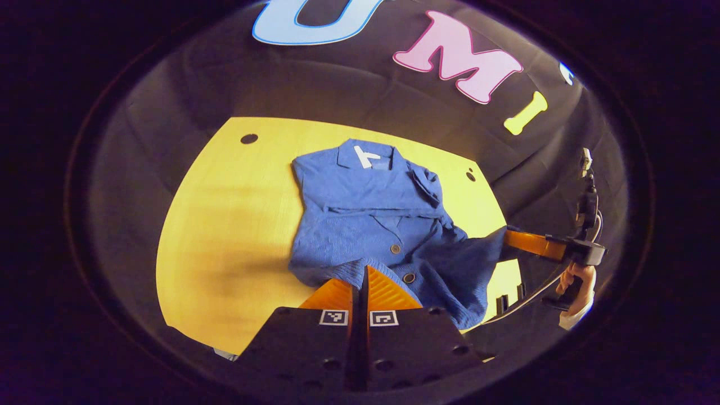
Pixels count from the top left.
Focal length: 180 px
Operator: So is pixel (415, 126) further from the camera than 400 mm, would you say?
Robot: yep
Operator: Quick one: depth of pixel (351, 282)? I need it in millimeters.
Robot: 116
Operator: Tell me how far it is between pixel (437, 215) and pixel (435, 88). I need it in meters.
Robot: 0.417
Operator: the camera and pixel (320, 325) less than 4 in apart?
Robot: yep
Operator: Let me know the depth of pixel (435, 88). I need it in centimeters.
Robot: 37.7
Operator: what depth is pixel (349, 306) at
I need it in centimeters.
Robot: 8.6
